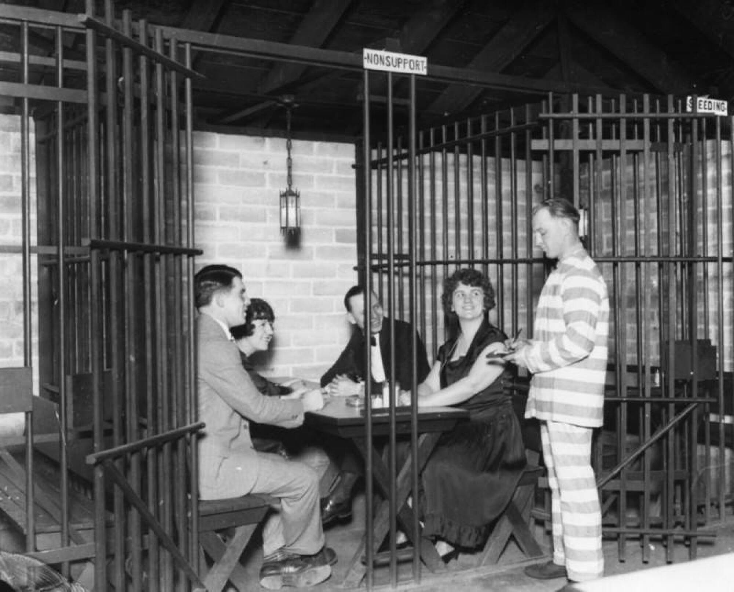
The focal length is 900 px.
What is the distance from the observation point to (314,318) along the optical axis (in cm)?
575

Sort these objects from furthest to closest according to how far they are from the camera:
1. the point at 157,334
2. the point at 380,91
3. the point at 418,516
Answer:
the point at 380,91, the point at 418,516, the point at 157,334

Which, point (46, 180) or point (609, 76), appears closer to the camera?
point (46, 180)

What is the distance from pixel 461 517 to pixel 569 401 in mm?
833

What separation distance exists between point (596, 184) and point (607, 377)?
2.21 metres

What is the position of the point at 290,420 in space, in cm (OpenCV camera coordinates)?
(-34, 54, 395)

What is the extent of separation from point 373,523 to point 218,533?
0.74 metres

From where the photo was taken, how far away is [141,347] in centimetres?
426

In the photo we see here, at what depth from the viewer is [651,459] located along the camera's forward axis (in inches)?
208

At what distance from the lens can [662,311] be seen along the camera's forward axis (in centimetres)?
441

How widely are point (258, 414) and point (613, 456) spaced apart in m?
2.07

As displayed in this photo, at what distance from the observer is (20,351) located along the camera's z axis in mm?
4891

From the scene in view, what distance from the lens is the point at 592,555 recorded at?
12.1ft

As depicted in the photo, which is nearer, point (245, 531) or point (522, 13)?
point (245, 531)

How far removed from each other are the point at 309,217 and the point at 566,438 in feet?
8.46

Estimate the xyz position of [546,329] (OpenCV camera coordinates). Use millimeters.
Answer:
(753, 140, 3779)

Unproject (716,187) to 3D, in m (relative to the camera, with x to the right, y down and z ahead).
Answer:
(1.75, -0.54, 4.50)

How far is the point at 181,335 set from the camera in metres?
3.35

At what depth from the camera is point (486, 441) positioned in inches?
168

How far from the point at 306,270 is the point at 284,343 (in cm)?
48

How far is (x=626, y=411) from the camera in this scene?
476 cm

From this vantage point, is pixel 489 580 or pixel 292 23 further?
pixel 292 23

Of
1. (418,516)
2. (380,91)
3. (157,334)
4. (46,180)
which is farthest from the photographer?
(380,91)
